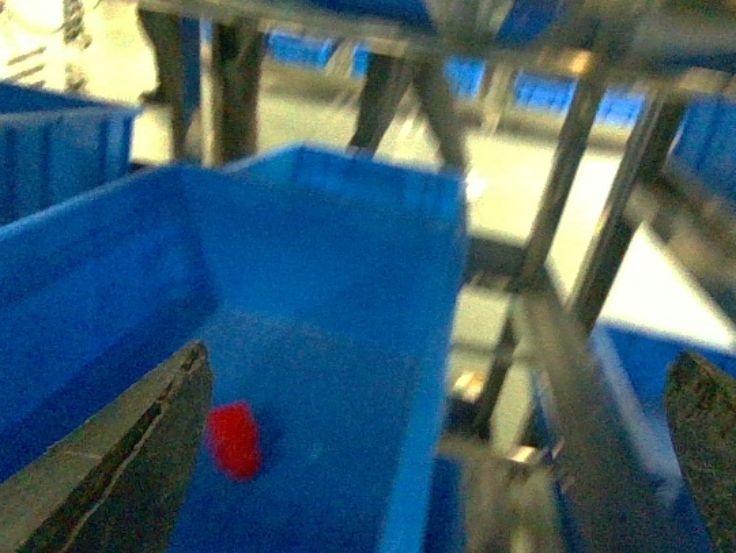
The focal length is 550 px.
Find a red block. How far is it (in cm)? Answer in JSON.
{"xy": [231, 437], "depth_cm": 42.7}
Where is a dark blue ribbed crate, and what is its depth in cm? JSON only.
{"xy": [80, 297], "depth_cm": 46.9}
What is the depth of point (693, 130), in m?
0.900
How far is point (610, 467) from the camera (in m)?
0.534
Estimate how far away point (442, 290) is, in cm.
44.0
